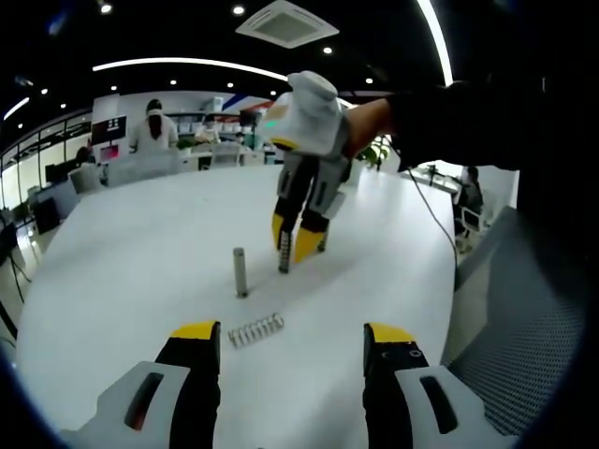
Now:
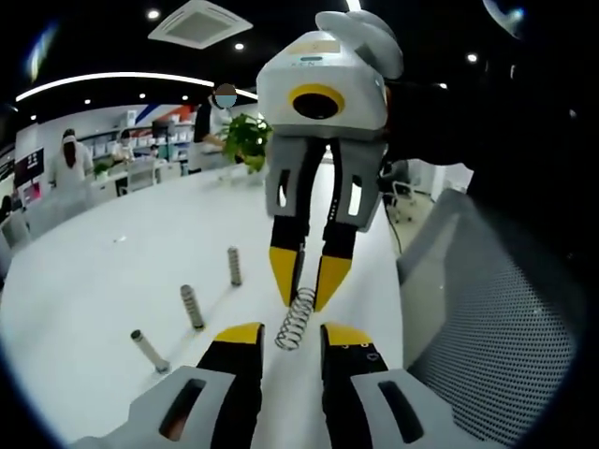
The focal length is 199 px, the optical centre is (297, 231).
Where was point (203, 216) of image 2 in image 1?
hidden
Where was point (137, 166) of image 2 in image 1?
[221, 149]
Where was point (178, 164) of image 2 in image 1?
[262, 154]
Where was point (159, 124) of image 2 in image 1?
[247, 114]
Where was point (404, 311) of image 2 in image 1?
[451, 313]
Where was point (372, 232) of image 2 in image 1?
[438, 243]
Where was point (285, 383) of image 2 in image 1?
[345, 331]
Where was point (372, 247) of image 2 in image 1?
[436, 254]
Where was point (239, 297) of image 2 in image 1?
[320, 262]
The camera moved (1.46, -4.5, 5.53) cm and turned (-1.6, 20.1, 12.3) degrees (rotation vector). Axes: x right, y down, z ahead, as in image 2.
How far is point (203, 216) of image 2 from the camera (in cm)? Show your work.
In image 1: hidden, so can't triangulate
Depth ~ 49.5 cm
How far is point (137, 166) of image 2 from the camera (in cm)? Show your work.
In image 1: (221, 149)
Lens distortion: too large to triangulate
Depth ~ 189.8 cm
